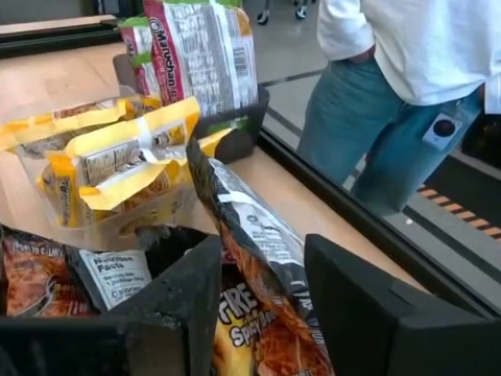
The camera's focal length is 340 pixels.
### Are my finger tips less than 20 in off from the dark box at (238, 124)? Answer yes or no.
yes

